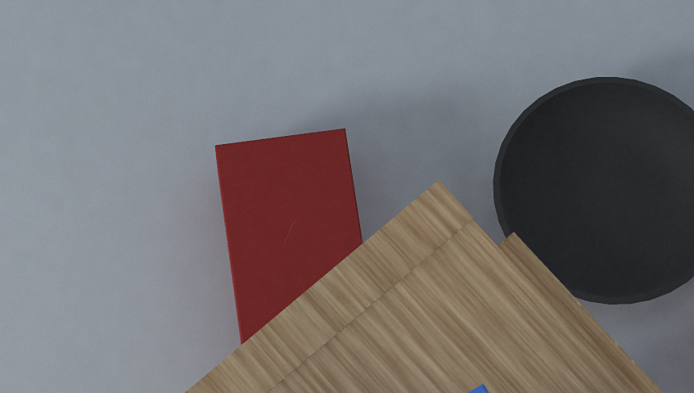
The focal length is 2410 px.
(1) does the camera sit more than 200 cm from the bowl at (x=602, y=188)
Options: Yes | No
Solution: No
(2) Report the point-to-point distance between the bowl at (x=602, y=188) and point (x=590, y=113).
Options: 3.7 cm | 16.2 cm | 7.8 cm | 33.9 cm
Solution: 3.7 cm
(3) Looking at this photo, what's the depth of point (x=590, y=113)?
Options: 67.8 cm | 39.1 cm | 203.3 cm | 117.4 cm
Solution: 117.4 cm
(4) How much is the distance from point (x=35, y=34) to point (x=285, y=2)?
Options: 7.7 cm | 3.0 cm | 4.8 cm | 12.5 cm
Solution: 12.5 cm
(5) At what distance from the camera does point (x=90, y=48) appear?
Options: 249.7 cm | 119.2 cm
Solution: 119.2 cm
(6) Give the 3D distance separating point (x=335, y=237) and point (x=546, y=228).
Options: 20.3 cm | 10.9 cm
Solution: 10.9 cm
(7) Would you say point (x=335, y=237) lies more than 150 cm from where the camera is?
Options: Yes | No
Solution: No
